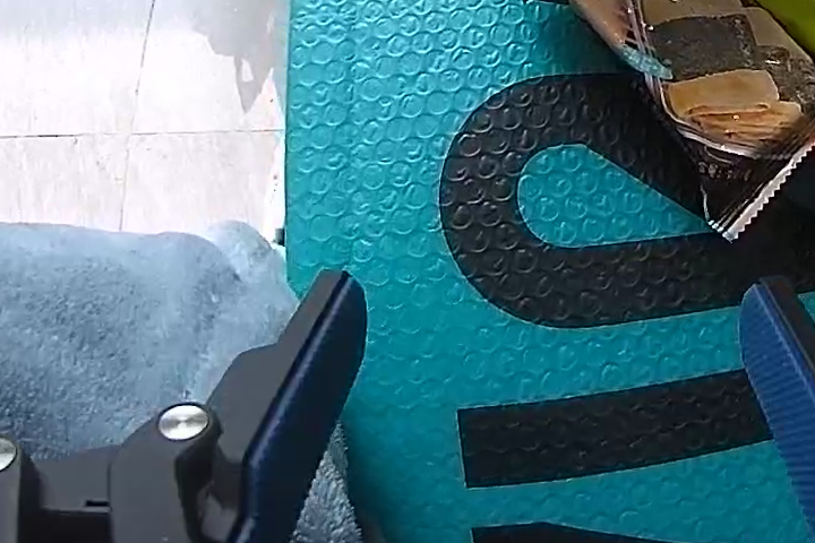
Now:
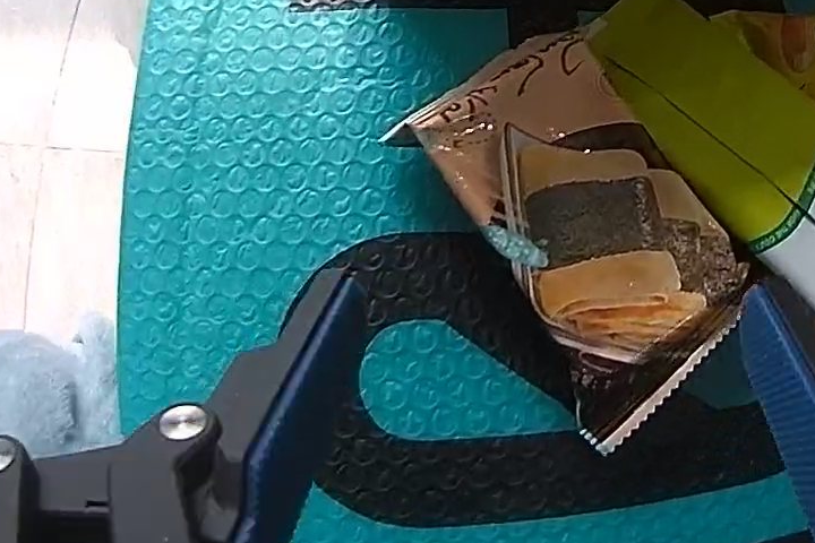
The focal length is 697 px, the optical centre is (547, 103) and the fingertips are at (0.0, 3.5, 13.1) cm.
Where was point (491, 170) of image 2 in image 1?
[621, 8]
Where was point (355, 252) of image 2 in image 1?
[507, 93]
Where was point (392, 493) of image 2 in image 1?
[551, 297]
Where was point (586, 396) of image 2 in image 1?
[712, 188]
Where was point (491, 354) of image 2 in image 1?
[628, 170]
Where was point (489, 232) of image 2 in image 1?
[625, 52]
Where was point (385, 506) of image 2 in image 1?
[545, 309]
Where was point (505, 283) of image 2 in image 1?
[638, 101]
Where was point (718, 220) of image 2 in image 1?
[802, 46]
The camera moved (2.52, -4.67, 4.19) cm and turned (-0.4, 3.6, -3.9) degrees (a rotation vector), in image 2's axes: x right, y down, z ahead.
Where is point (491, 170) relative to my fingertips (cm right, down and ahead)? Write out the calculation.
Same point in image 1: (621, 8)
Lens distortion: small
Corrected for the turn = (621, 8) rotated by (0.4, -3.6, 3.9) degrees = (583, 7)
Parallax in y = 7 - 170 = -163 px
Pixels from centre = 7 - 103 = -96 px
Depth = (focal length * move down - pixels from centre * move ahead) / parallax = (697 * (-4.67) - (-96) * 4.19) / (-163) = (-3254.99 - (-402.24)) / (-163) = -2852.75 / (-163) = 17.5 cm
Right of the camera = (x - centre x) * depth / focal length = (491 - 547) * 17.5 / 697 = -1.4 cm
Down from the camera = (y - centre y) * depth / focal length = (170 - 103) * 17.5 / 697 = 1.7 cm
Offset = (right, down, depth) - fingertips = (-1.4, 1.7, 17.5) - (0.0, 3.5, 13.1) = (-1.4, -1.8, 4.4) cm
Would closing now pinch that exact spot? no
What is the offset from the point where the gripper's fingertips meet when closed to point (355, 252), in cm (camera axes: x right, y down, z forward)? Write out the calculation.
Same point in image 1: (507, 93)
Lens distortion: small
Corrected for the turn = (507, 93) rotated by (0.4, -3.6, 3.9) degrees = (464, 84)
Parallax in y = 84 - 252 = -168 px
Pixels from centre = 84 - 103 = -19 px
Depth = (focal length * move down - pixels from centre * move ahead) / parallax = (697 * (-4.67) - (-19) * 4.19) / (-168) = (-3254.99 - (-79.61)) / (-168) = -3175.38 / (-168) = 18.9 cm
Right of the camera: about -5.4 cm
Down from the camera: about 4.2 cm
Offset = (right, down, depth) - fingertips = (-5.4, 4.2, 18.9) - (0.0, 3.5, 13.1) = (-5.4, 0.7, 5.8) cm
Would closing now pinch that exact spot? no
